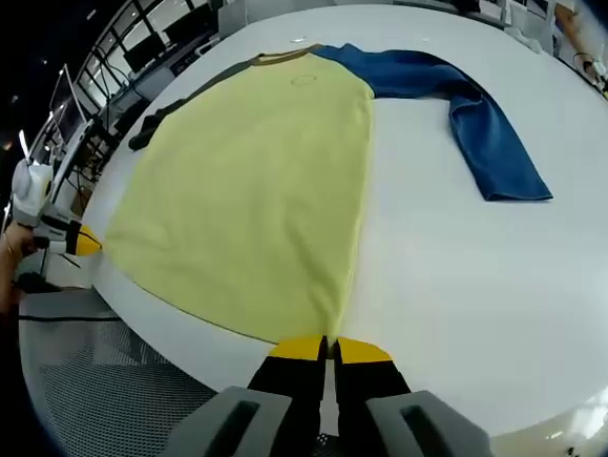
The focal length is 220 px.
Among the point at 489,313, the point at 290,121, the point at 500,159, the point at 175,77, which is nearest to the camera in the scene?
the point at 489,313

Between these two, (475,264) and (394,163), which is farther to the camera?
(394,163)

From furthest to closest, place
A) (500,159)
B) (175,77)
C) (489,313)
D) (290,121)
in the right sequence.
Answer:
1. (175,77)
2. (290,121)
3. (500,159)
4. (489,313)

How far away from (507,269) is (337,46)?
41.5 centimetres

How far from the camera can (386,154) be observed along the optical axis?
0.17 meters

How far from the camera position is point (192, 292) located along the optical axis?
16.0cm

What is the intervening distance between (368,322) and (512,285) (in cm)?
10.8

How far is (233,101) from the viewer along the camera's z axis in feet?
0.88

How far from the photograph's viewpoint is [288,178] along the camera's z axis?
0.18 metres

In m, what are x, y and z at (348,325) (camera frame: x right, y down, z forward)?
(0.026, 0.058, 0.122)

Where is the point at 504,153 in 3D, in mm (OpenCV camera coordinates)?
(184, -73, 134)

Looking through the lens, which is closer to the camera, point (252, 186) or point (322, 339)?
point (322, 339)

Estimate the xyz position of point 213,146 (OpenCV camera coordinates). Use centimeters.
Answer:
(-10.6, -9.5, 23.0)

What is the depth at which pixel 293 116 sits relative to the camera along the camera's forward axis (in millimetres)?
213

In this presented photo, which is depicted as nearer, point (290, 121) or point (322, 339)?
point (322, 339)

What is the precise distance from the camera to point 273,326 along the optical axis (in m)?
0.13

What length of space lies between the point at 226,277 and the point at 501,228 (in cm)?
21.0

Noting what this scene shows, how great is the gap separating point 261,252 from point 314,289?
47 mm

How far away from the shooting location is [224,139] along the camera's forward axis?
9.06 inches

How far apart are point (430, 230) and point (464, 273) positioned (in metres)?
0.04

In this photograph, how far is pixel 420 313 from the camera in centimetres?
11.2

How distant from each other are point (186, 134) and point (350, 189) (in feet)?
0.84

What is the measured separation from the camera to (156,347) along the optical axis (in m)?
0.15
